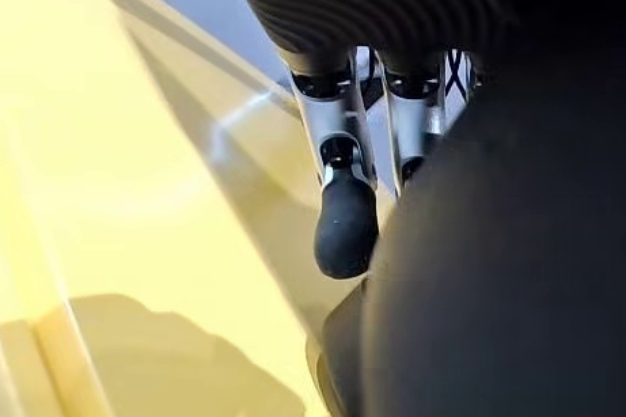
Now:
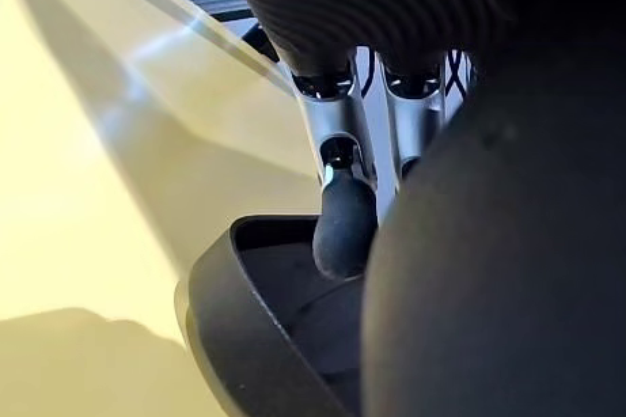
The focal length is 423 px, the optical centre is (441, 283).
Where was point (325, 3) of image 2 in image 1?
on the gripper
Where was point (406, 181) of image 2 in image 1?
on the gripper
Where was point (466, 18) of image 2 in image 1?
on the gripper
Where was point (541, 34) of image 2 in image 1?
on the gripper
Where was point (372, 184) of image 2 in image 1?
on the gripper
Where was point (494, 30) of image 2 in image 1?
on the gripper
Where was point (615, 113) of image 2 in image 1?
on the gripper
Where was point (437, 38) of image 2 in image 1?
on the gripper
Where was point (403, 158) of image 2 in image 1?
on the gripper
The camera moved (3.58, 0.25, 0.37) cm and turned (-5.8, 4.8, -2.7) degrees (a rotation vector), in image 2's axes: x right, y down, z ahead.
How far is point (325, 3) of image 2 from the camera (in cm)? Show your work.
In image 1: it moves with the camera, so can't triangulate
Depth ≈ 6.9 cm
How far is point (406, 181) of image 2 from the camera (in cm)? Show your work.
In image 1: it moves with the camera, so can't triangulate
Depth ≈ 8.2 cm
